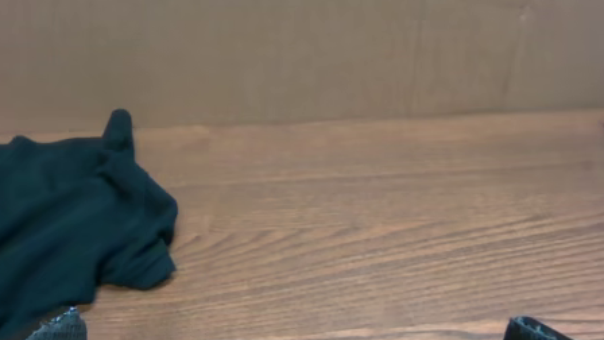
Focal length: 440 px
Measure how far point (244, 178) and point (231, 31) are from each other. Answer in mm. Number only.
197
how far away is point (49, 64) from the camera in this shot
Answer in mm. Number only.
545
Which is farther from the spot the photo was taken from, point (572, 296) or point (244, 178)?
point (244, 178)
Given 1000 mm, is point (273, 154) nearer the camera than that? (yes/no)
Yes.
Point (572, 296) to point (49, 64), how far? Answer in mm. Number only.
609
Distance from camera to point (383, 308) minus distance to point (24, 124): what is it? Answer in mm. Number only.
-264
